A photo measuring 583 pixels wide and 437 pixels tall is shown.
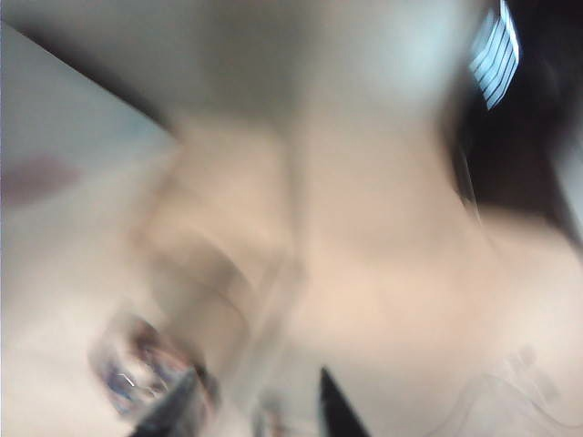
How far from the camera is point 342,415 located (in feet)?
0.263
